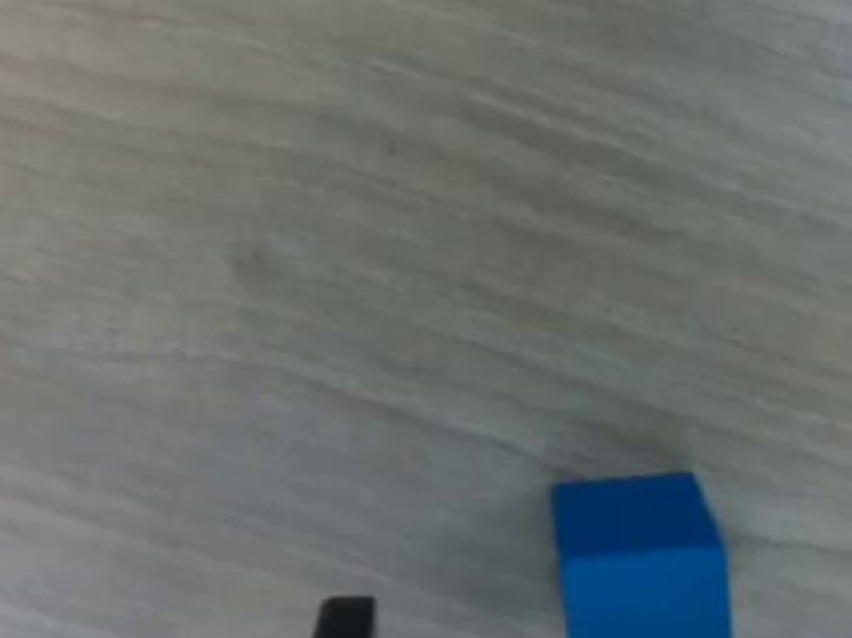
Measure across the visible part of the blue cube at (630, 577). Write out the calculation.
Real size ≈ 2.5 cm
Endpoints: (563, 583), (727, 569)
Size in the image = √((727 − 563)² + (583 − 569)²) = 165 px
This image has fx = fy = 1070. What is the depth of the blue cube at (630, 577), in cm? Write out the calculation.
Distance = focal length × real size ÷ size in the image = 1070 × 2.5 ÷ 165 = 16.2 cm
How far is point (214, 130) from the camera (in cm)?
17.2
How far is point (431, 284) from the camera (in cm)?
17.8
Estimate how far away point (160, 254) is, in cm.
17.8
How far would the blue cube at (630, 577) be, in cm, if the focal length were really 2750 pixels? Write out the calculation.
Distance = focal length × real size ÷ size in the image = 2750 × 2.5 ÷ 165 = 41.7 cm
